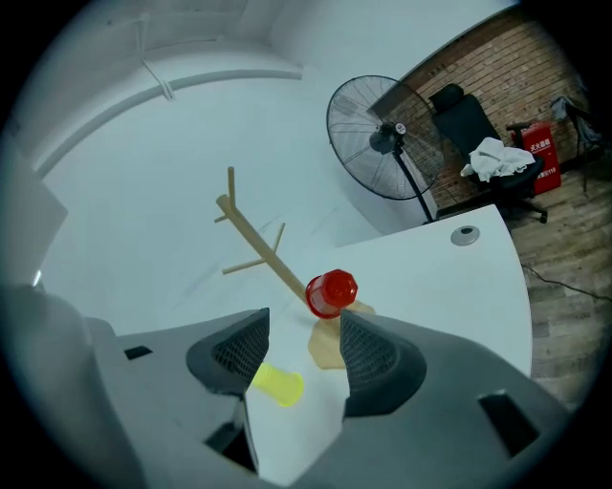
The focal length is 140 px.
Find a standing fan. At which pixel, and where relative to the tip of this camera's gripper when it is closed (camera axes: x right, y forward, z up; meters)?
[378, 138], offset (0.445, 0.608, 0.682)

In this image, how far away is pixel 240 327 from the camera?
0.215ft

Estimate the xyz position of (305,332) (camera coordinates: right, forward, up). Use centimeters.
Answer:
(-0.1, 34.2, -23.8)

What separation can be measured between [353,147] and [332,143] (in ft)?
0.482

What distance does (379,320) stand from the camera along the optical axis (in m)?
0.072

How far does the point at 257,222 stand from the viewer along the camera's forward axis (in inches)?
21.62

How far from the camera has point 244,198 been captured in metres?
0.543

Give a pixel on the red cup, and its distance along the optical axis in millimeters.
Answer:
(330, 293), 171 millimeters

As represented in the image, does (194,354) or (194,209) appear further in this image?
(194,209)

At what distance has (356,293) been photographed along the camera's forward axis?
0.570 ft

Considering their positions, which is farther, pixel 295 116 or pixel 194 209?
pixel 295 116

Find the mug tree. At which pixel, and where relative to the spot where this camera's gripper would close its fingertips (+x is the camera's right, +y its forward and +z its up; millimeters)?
(257, 241), offset (-69, 115, 55)

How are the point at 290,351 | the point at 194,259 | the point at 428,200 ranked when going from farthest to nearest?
the point at 428,200, the point at 194,259, the point at 290,351

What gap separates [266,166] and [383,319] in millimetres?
717

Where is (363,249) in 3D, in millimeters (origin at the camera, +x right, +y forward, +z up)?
(209, 500, -27)

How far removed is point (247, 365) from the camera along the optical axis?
6.5 centimetres

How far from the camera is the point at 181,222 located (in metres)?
0.414

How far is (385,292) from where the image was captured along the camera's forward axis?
0.918 feet

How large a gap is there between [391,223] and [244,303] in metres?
1.091

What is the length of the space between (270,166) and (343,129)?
1.483ft
